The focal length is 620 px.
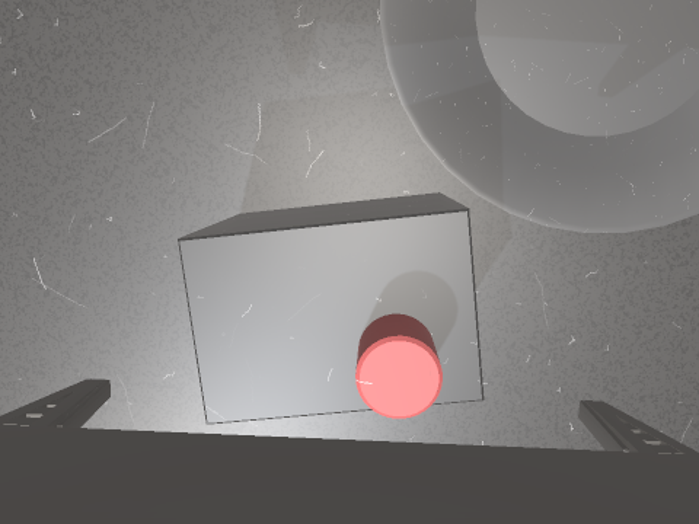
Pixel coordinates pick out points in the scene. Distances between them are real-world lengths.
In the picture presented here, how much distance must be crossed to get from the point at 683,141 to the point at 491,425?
160mm

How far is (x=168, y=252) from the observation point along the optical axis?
0.302 meters

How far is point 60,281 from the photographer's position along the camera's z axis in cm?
30.7

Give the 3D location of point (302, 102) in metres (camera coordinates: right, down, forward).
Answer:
(-0.022, -0.074, 0.288)

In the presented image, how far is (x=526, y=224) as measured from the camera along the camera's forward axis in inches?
11.52

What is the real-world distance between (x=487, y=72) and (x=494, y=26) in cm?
2.0

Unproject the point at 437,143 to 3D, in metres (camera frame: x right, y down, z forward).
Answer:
(0.039, -0.052, 0.270)

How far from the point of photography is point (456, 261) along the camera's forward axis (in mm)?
200

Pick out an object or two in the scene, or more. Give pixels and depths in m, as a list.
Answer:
- box (322, 300): 0.204 m
- cylinder (398, 367): 0.178 m
- plate (605, 101): 0.278 m

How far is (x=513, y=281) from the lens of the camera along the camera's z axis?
0.297 metres

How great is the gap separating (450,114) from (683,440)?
0.200 metres

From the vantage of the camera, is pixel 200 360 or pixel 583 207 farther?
pixel 583 207

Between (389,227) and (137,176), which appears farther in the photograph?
(137,176)

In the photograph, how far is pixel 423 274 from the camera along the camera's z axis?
20.1 centimetres

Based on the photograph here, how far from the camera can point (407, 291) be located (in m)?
0.203

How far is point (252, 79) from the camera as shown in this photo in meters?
0.287

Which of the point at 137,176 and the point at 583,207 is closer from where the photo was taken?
the point at 583,207

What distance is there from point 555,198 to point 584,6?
8.5 cm
